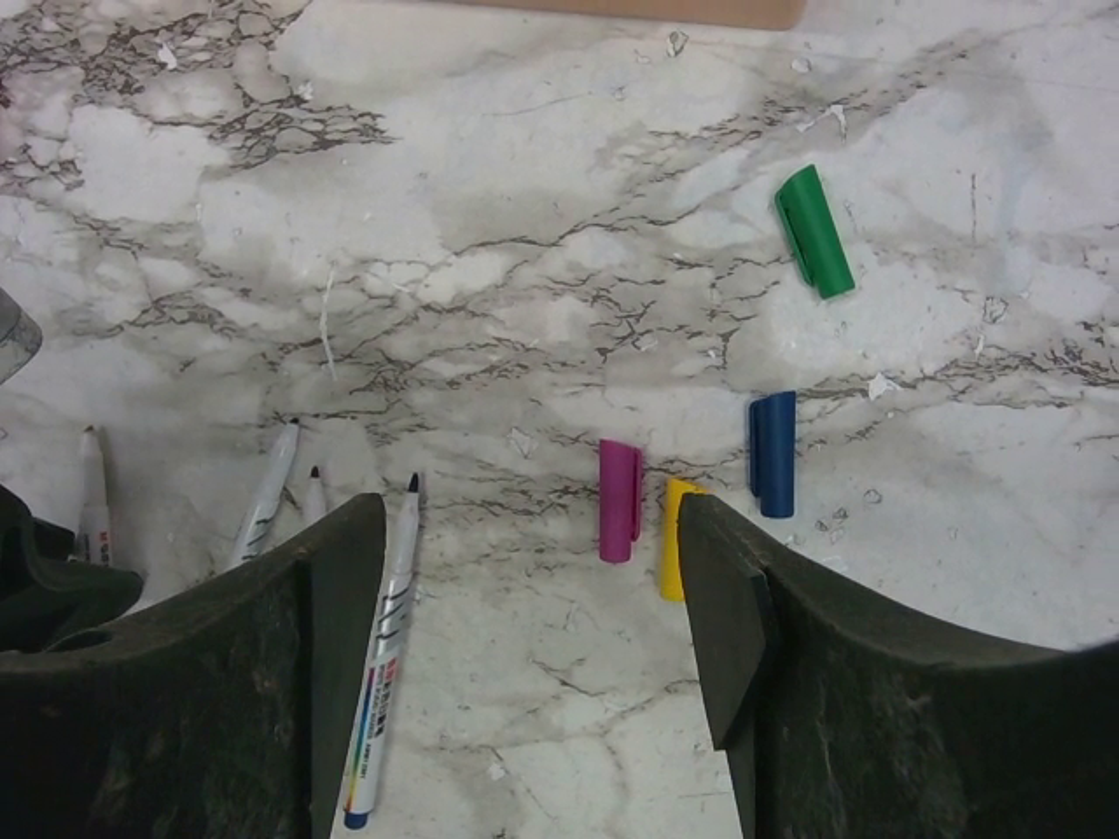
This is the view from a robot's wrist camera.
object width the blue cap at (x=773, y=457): 1.5 cm
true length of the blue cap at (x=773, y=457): 4.1 cm
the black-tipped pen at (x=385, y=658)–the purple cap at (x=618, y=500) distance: 10.2 cm
